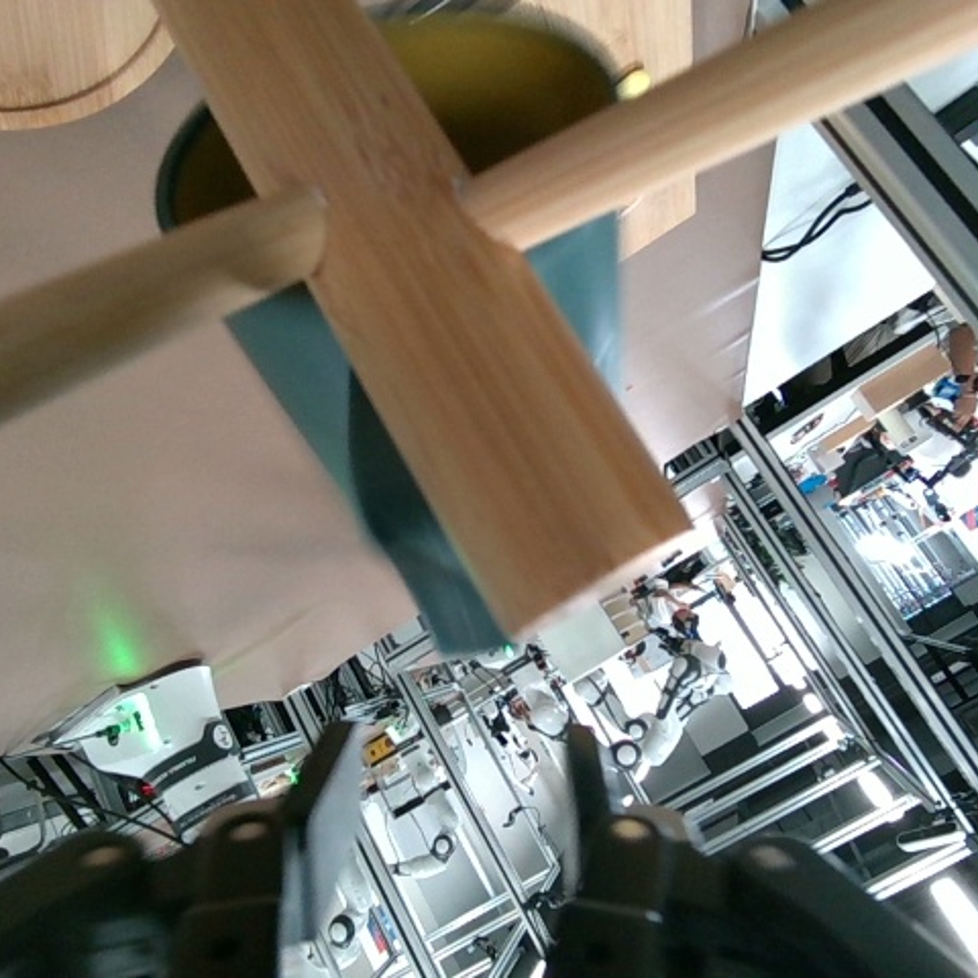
Operator: Does the cup located at (573, 274) sit on the left-hand side of the gripper in this picture?
(A) No (B) Yes
Robot: A
Operator: How far does the camera sit from the cup located at (573, 274)?
(A) 5.1 cm (B) 17.6 cm (C) 9.5 cm
Robot: C
